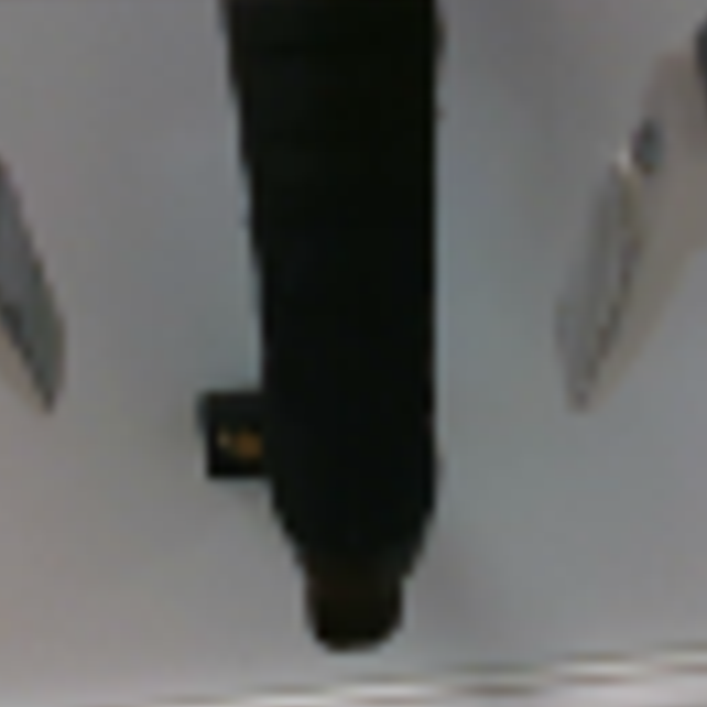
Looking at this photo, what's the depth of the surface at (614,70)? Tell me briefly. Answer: About 35.7 cm.
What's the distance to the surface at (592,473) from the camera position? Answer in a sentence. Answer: The depth is 43.1 cm.
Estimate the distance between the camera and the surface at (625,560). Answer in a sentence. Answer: The camera is 45.2 cm from the surface at (625,560).
